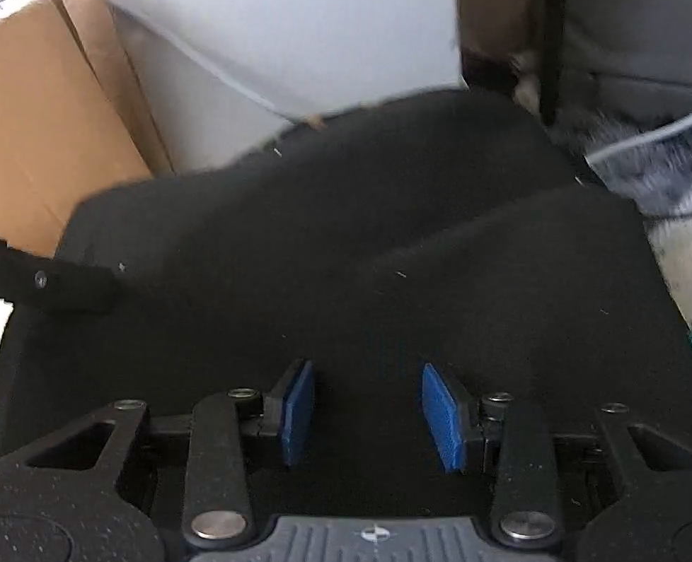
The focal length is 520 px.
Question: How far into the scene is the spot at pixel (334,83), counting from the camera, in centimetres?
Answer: 32.0 cm

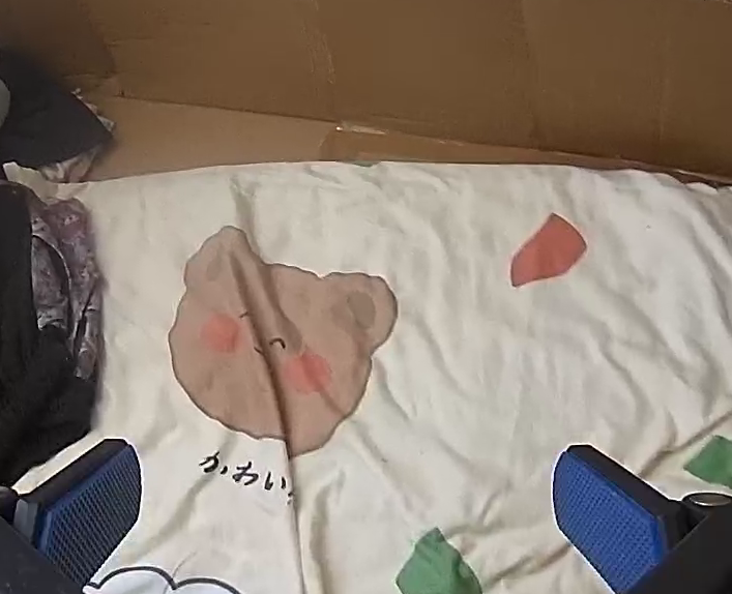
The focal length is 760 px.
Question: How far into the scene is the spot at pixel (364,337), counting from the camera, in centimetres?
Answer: 62.3 cm

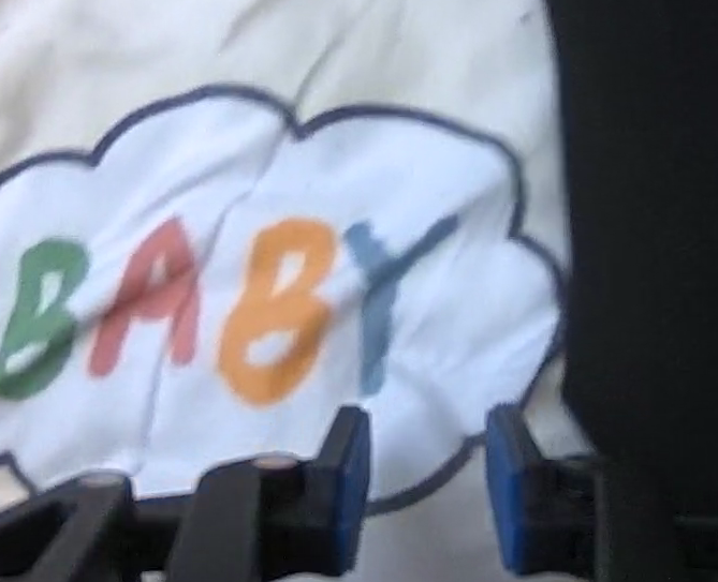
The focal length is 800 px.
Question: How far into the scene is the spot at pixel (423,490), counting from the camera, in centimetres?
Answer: 20.5 cm

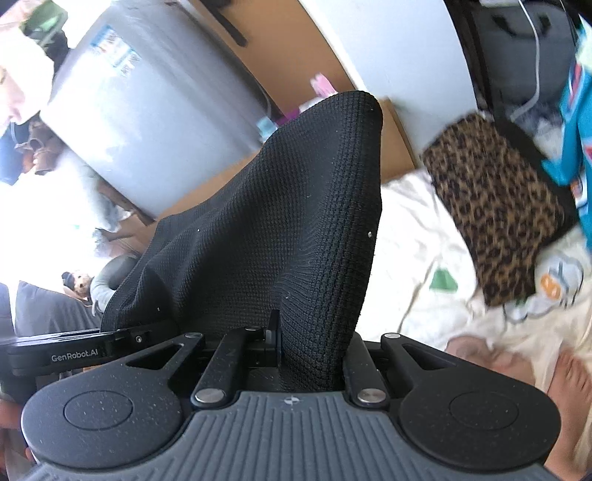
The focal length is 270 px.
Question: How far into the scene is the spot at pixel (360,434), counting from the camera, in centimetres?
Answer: 4.3 cm

